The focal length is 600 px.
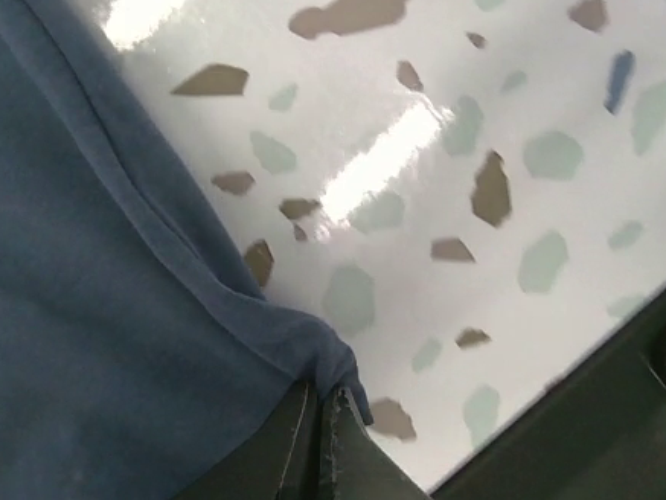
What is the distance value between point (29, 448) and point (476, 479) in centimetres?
13.4

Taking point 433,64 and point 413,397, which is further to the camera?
point 413,397

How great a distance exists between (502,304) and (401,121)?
0.203ft

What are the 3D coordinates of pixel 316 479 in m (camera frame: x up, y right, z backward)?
(-0.036, -0.003, -0.092)

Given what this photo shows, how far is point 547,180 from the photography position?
0.169 m

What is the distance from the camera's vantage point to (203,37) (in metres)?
0.147

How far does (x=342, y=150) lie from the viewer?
6.22 inches

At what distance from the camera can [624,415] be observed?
7.43 inches

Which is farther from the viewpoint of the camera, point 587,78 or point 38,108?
point 587,78

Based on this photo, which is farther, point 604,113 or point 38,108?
point 604,113

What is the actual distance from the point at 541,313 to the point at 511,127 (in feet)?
0.186

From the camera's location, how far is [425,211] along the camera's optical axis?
0.542 ft

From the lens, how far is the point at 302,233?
0.161 meters

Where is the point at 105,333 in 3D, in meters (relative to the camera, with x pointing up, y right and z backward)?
(-0.022, -0.059, -0.155)

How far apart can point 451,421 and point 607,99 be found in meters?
0.105

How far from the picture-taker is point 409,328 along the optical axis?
17.3 centimetres

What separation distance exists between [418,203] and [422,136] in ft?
0.059

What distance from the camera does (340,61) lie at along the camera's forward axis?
0.153 m

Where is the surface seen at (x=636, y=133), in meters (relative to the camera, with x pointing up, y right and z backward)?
(0.033, 0.087, -0.169)

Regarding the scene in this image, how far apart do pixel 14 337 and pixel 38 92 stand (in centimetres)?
6.1

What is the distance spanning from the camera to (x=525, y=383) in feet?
0.600
